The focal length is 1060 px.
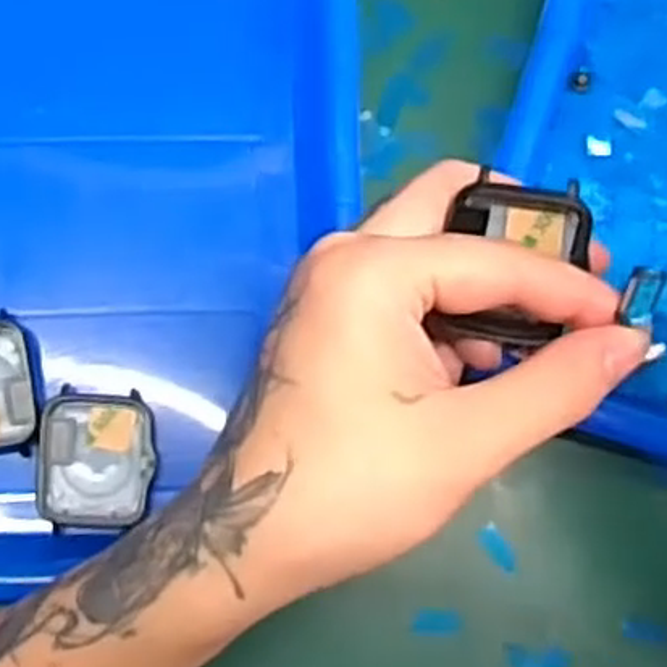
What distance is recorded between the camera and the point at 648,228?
0.387 meters

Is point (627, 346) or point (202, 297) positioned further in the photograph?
point (202, 297)

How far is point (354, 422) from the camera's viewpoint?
0.839 feet

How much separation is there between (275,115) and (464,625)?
0.625ft

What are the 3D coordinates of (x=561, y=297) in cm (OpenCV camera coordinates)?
(5.8, -0.9, 27.6)

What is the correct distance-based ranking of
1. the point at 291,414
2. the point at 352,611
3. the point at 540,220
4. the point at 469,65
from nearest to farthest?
the point at 291,414 < the point at 540,220 < the point at 352,611 < the point at 469,65

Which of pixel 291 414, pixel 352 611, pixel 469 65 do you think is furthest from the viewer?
pixel 469 65

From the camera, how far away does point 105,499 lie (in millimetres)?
353

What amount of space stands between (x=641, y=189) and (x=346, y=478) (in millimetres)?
190

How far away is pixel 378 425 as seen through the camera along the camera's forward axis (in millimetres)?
257

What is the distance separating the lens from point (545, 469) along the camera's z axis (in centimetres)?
37.9

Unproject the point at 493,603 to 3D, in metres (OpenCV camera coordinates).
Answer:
(0.055, 0.092, 0.366)

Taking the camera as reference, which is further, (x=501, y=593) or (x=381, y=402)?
(x=501, y=593)

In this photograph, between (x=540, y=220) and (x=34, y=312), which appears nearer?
(x=540, y=220)

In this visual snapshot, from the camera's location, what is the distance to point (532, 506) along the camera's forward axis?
1.230ft

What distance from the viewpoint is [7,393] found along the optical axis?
0.350m

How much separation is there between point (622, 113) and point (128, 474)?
0.708 feet

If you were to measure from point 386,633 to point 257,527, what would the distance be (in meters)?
0.122

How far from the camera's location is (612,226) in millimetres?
385

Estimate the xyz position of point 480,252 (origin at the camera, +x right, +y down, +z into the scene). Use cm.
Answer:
(3.6, -2.0, 26.8)

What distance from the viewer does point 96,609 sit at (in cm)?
26.7

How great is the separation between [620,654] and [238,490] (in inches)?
6.77
